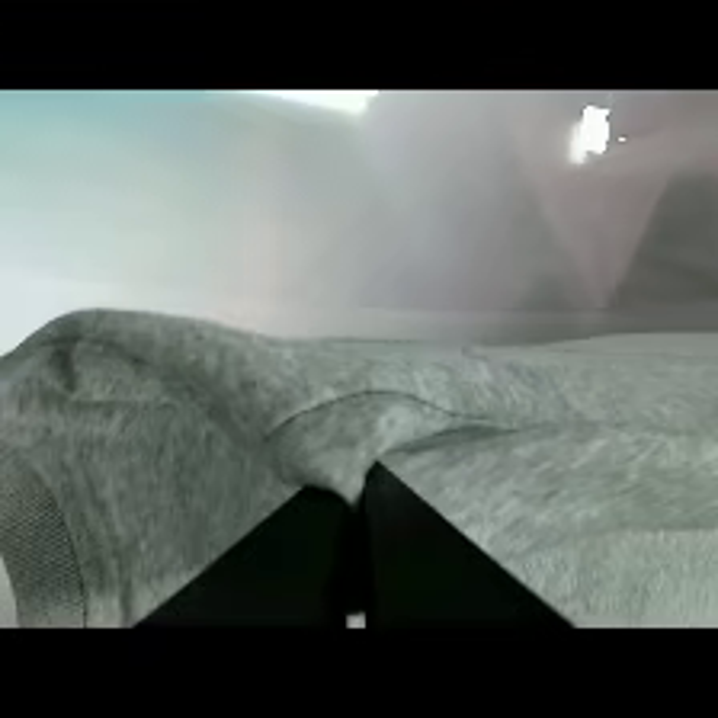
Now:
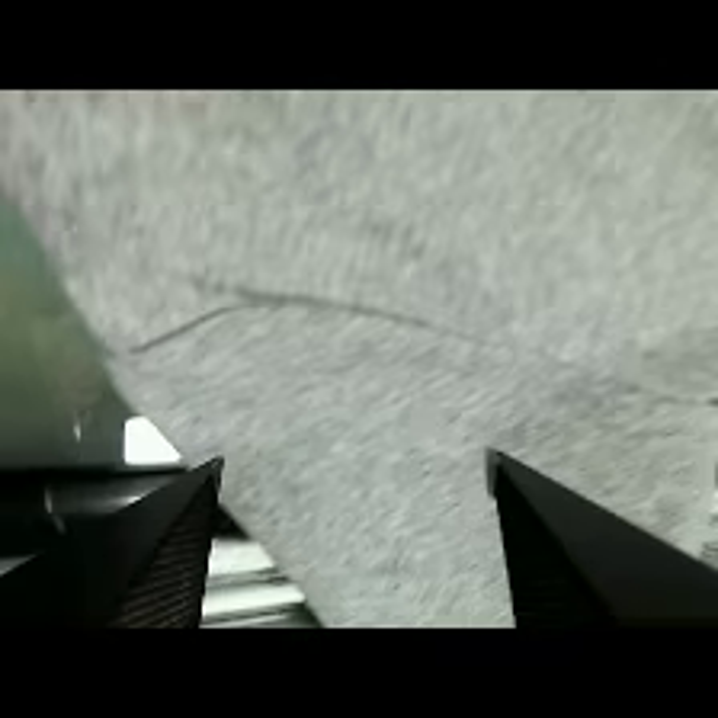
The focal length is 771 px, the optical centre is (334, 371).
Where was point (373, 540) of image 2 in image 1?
out of view
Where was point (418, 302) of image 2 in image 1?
out of view
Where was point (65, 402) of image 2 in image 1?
out of view
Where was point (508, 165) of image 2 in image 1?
out of view
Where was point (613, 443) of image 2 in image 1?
out of view
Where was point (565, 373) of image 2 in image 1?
out of view
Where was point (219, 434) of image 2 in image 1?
out of view
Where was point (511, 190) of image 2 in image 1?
out of view
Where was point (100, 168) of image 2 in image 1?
out of view
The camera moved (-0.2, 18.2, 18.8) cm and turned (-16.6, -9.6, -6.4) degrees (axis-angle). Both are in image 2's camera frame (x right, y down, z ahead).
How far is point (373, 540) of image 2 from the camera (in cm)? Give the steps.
In image 1: out of view, so can't triangulate
Depth by eye ~ 26.5 cm
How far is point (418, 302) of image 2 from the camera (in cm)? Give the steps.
In image 1: out of view, so can't triangulate
Depth by eye ~ 22.8 cm
